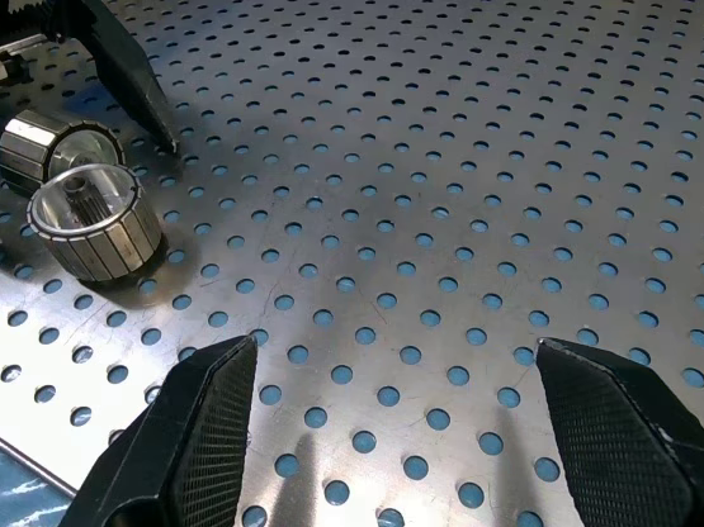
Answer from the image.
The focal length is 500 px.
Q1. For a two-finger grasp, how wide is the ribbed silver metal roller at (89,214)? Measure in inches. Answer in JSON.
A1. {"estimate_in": 1.3}

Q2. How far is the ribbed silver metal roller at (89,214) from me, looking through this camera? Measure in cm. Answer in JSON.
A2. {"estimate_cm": 16.9}

